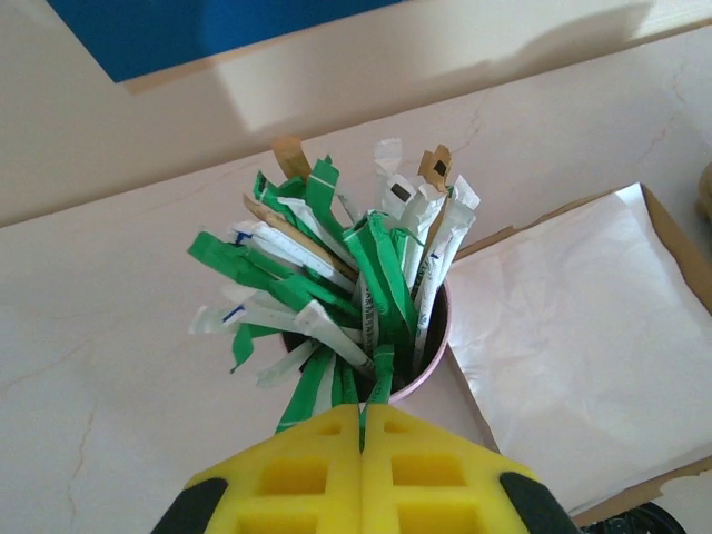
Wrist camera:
closer to camera: the spot at pixel 118,111 or the sticks at 332,259?

The sticks at 332,259, by the look of it.

camera to the spot at pixel 96,178 distance pls

Approximately 45.1 cm.

Along the optical axis, what's the offset from the spot at pixel 263,455 to the spot at pixel 213,389?

Depth difference is 32.6 cm.

Checking: how far is the sticks at 332,259 from the spot at pixel 318,502?

Best guess: 19.6 cm.

